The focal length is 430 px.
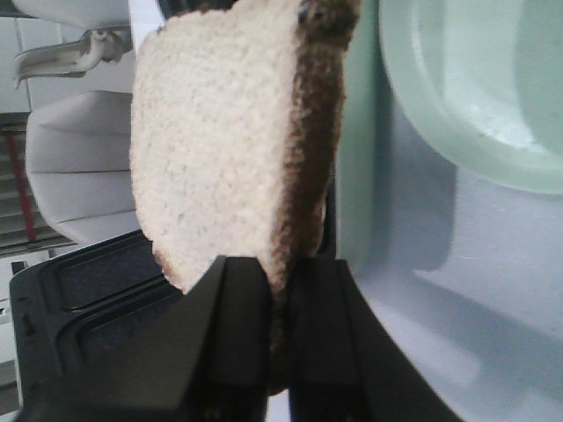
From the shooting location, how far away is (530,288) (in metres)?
0.240

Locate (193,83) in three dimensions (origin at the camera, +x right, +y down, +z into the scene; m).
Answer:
(-0.029, -0.035, 0.141)

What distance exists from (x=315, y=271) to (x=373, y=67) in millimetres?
197

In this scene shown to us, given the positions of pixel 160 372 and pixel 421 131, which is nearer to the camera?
pixel 160 372

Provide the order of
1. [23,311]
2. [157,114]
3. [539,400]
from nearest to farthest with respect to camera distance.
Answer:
[157,114], [539,400], [23,311]

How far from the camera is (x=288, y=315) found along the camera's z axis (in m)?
0.102

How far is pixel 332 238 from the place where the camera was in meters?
0.283

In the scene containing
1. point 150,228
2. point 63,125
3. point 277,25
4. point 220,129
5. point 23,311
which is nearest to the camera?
point 277,25

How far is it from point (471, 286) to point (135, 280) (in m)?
0.274

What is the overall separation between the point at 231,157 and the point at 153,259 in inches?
12.19

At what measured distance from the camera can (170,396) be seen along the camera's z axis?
0.062m

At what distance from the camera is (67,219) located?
1.272 metres

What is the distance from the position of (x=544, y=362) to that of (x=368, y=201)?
13.2 centimetres

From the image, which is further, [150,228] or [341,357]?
[150,228]

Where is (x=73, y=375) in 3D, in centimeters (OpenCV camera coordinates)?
(-3.2, 2.9, 6.7)

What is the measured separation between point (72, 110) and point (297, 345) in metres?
1.242

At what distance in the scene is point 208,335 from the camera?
7.9 cm

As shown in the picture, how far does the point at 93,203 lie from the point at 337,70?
132.9cm

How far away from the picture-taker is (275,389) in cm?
11.3

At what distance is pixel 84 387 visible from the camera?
64mm

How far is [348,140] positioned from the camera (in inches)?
10.43

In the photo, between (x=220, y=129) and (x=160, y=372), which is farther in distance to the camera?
(x=220, y=129)

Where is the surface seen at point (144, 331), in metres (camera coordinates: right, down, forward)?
(-0.025, 0.026, 0.080)
